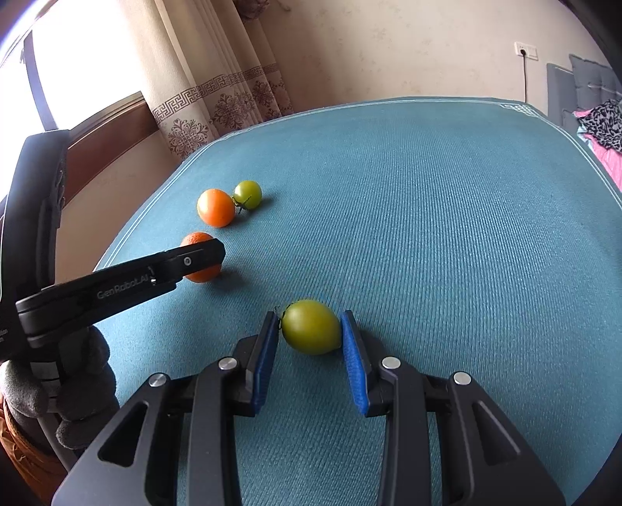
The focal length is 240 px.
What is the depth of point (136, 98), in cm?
49.1
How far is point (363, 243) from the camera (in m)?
0.17
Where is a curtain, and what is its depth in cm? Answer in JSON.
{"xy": [218, 97], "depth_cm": 63.1}
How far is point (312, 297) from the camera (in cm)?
14.9
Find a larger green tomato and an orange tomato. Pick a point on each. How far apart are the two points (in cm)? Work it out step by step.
Larger green tomato: at (311, 327), depth ~ 10.6 cm
Orange tomato: at (216, 207), depth ~ 21.2 cm
Difference across the image ~ 11.9 cm
Depth difference = 21.2 - 10.6 = 10.6 cm
Distance = sqrt(difference across the image**2 + depth difference**2) = sqrt(11.9**2 + 10.6**2) = 15.9 cm
